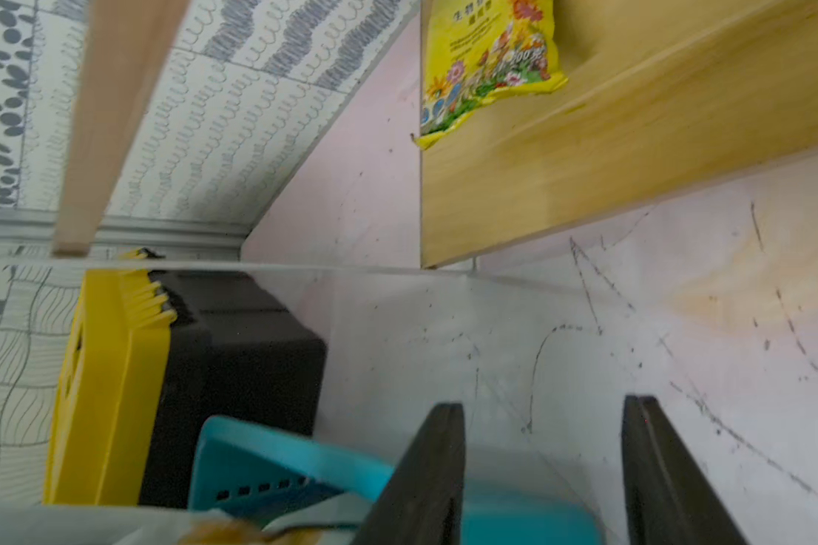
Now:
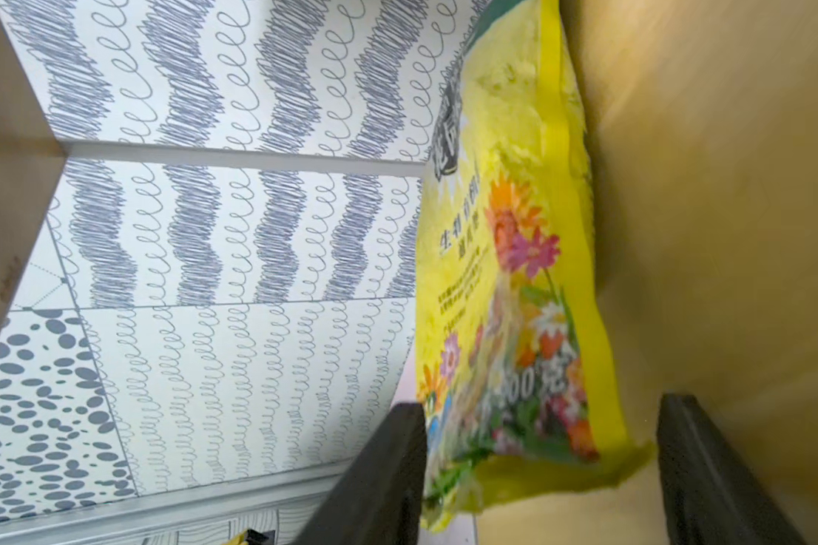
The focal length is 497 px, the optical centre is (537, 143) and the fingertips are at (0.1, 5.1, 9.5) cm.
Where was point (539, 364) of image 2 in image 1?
[532, 49]
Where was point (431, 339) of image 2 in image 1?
[439, 66]
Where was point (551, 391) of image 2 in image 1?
[535, 58]
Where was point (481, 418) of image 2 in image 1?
[498, 70]
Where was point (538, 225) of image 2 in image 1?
[536, 5]
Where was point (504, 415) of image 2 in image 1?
[512, 66]
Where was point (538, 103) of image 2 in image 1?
out of view
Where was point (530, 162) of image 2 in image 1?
out of view
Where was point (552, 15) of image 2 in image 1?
out of view
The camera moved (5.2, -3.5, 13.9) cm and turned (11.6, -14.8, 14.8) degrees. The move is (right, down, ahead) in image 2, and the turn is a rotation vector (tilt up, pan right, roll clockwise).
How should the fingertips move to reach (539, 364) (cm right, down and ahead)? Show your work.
Same point in image 1: (532, 49)
Lens distortion: small, but non-square pixels can throw off triangulation
Estimated depth ≈ 8.7 cm
Right of the camera ≈ 0.0 cm
Down from the camera ≈ 3.6 cm
From the fingertips = (right, down, depth) - fingertips = (0.0, 3.6, 8.7) - (0.1, 5.1, 9.5) = (-0.1, -1.5, -0.8) cm
Between the fingers? maybe
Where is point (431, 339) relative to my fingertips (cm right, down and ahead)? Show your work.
Same point in image 1: (439, 66)
Lens distortion: small, but non-square pixels can throw off triangulation
Estimated depth ≈ 14.5 cm
Right of the camera ≈ -3.1 cm
Down from the camera ≈ 5.3 cm
From the fingertips = (right, down, depth) - fingertips = (-3.1, 5.3, 14.5) - (0.1, 5.1, 9.5) = (-3.2, 0.2, 5.0) cm
Between the fingers? no
